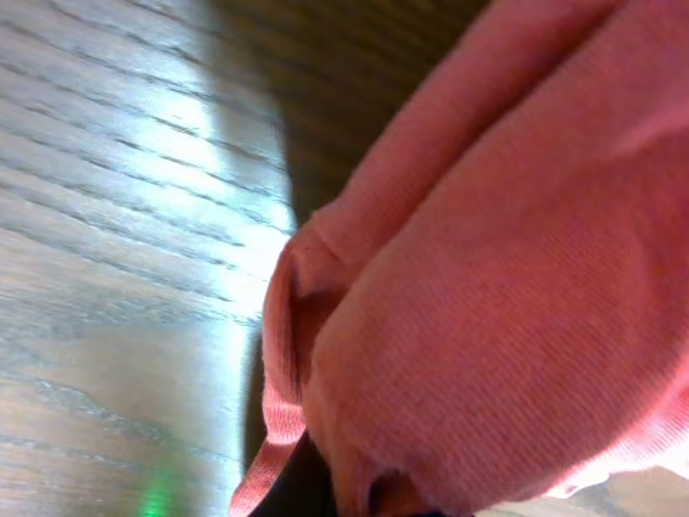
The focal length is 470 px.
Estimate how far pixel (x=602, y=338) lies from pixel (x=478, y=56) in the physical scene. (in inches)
I get 1.9 in.
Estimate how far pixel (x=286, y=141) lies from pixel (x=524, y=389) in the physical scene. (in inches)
I get 2.5 in.
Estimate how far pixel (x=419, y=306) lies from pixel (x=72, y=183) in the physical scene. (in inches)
I get 3.0 in.
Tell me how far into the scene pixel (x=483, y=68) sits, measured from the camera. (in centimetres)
Pixel (x=483, y=68) sits about 7.7 cm away.
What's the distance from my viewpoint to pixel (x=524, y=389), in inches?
Close to 2.6 in.
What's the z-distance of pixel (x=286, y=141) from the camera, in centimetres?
Roughly 9.4 cm.
